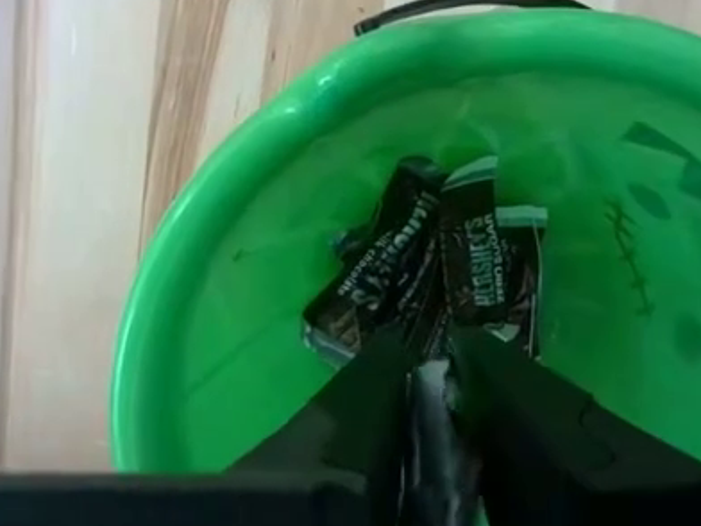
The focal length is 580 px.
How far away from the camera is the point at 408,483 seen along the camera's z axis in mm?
87

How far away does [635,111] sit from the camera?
12.3 cm

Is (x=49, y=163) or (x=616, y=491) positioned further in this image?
(x=49, y=163)

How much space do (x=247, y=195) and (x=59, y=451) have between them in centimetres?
22.0

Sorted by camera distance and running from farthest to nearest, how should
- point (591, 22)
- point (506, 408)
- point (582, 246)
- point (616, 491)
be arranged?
point (582, 246)
point (591, 22)
point (506, 408)
point (616, 491)

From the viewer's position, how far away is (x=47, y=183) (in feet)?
0.81

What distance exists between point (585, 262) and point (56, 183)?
215mm

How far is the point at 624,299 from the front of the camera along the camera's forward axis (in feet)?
0.65

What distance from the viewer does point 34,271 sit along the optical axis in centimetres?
25.4

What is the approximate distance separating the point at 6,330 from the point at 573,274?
24.2cm

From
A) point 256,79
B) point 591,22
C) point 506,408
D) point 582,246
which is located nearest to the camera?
point 506,408

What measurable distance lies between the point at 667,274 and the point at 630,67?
9.4 cm

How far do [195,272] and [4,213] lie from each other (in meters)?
0.18

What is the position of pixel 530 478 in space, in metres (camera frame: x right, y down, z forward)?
(0.022, 0.026, 0.069)

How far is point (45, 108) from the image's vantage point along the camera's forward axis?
0.785ft

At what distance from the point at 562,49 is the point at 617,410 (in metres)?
0.14

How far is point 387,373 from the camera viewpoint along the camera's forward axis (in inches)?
3.31

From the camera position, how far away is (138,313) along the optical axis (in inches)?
4.45

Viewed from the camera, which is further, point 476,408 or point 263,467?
point 476,408

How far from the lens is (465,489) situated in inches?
3.35

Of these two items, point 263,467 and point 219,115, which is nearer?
point 263,467

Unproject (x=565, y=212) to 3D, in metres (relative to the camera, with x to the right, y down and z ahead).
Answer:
(0.078, -0.018, 0.205)

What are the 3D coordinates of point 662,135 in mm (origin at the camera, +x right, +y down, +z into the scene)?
(71, -29, 126)
